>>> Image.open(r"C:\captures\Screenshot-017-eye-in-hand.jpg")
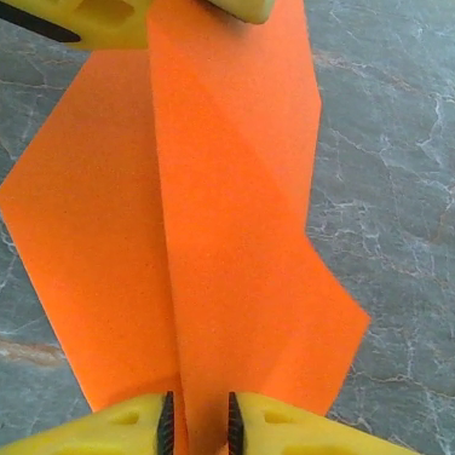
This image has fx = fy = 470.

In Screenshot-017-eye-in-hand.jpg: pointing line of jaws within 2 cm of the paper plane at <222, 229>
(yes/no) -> No
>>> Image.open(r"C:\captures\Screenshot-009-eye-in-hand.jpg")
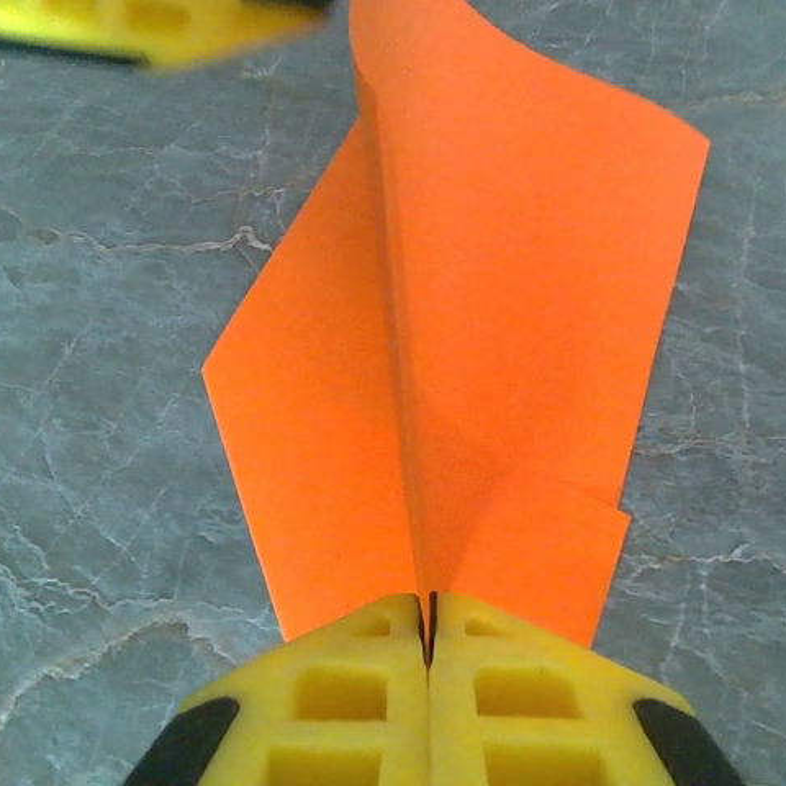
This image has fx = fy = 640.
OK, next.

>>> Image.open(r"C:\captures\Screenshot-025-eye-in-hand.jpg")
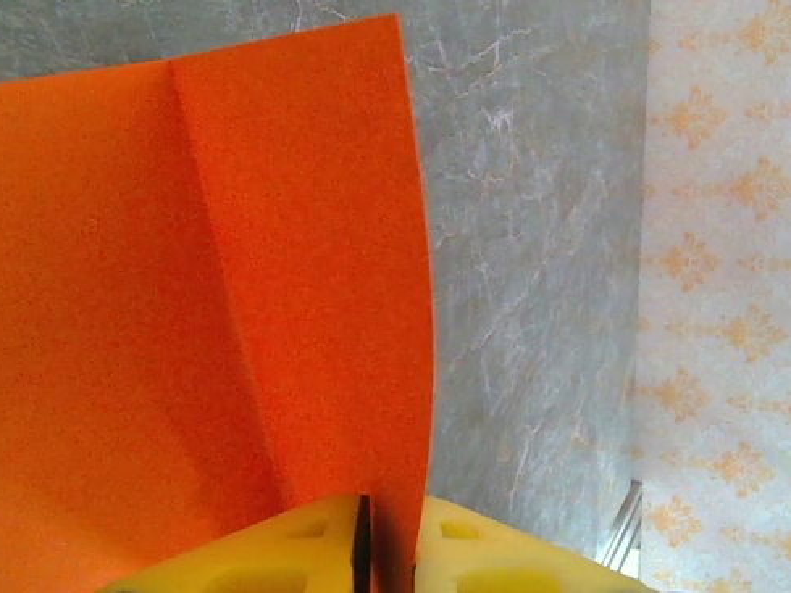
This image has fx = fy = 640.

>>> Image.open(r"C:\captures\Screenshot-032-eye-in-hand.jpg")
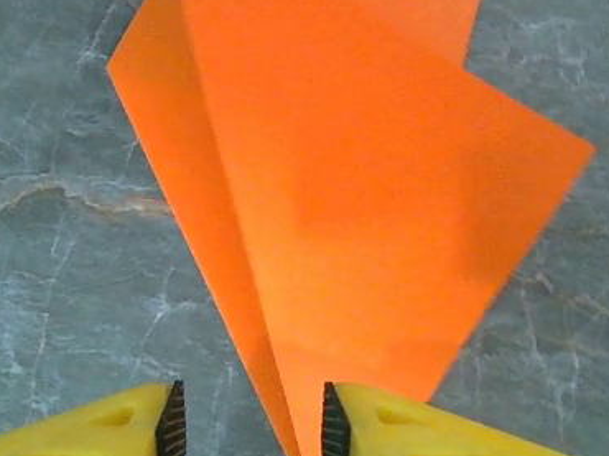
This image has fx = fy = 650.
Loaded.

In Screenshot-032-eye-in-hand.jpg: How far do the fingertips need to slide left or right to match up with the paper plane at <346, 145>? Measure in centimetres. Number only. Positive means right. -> 1.7
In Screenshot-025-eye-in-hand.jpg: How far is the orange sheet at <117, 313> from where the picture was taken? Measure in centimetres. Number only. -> 11.9
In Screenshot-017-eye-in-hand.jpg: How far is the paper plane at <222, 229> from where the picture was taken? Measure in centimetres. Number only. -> 9.9
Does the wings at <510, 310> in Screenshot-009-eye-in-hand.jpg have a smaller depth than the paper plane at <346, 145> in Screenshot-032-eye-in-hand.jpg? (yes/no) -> No
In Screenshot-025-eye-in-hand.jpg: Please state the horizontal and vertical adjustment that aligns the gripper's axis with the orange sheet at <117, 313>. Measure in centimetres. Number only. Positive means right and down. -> -5.2, -1.7
